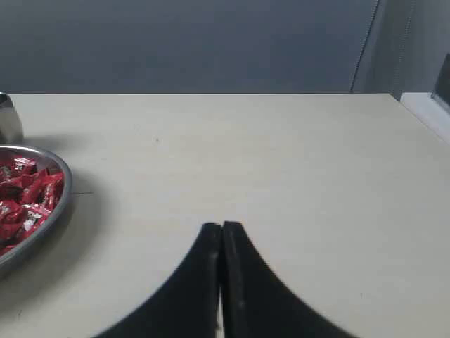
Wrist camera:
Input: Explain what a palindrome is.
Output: A palindrome is a word or phrase that reads the same forwards and backwards, such as "level".
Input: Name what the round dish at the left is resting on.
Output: a pale table
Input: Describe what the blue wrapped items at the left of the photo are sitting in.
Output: The wrapped items are red, not blue, and they sit in a round metallic-looking dish.
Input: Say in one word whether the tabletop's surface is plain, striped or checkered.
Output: plain
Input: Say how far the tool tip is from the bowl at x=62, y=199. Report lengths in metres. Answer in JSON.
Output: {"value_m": 0.289}
